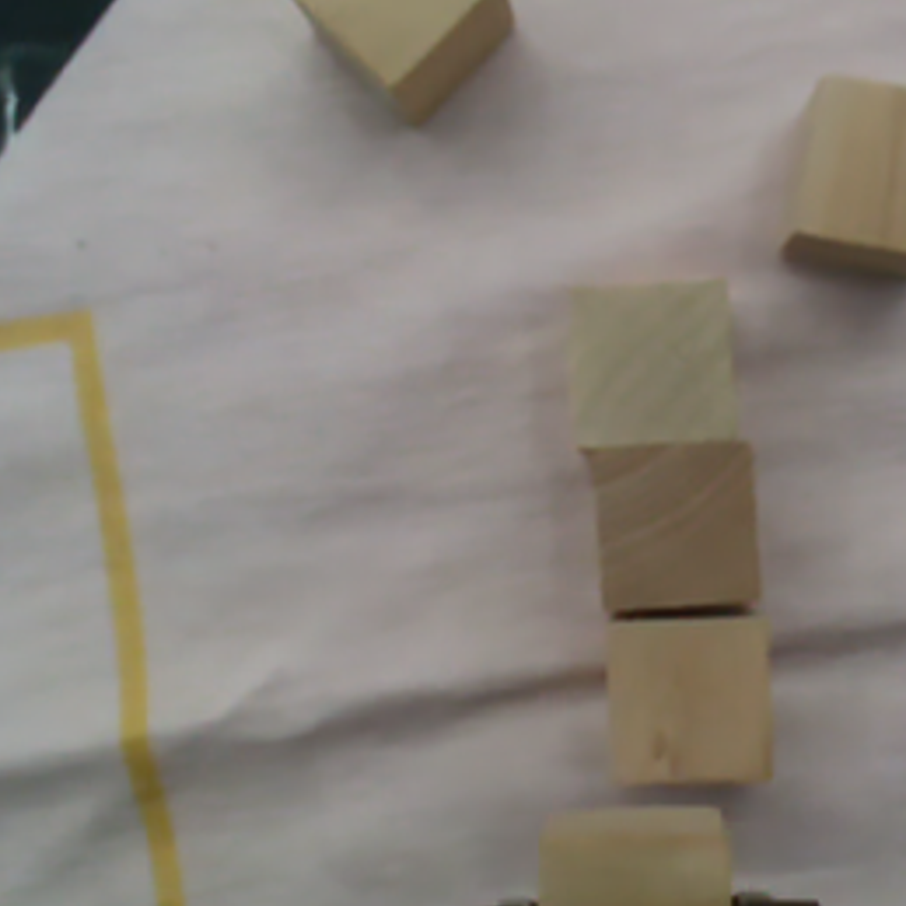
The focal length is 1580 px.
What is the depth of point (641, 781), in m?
0.290
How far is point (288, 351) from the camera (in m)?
0.318
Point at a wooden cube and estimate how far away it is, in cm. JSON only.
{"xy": [687, 662], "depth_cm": 29.1}
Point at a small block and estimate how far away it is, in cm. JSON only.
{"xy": [676, 505], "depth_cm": 29.0}
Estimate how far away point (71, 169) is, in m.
0.319
